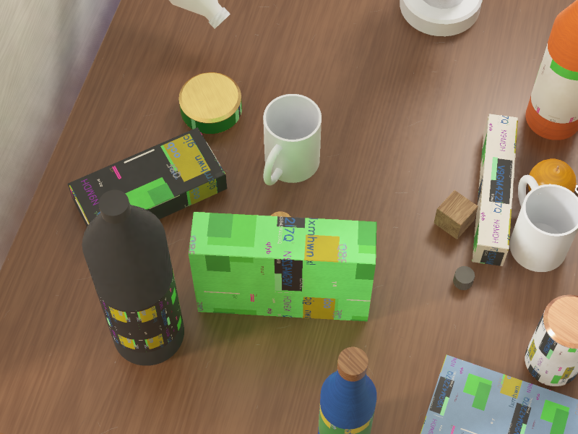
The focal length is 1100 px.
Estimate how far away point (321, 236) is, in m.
1.248
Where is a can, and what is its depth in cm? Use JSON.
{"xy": [555, 343], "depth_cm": 122.7}
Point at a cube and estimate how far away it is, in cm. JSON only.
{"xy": [455, 214], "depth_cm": 139.7}
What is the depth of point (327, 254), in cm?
123.7
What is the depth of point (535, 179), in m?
1.416
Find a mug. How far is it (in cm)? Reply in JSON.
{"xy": [291, 125], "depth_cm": 147.4}
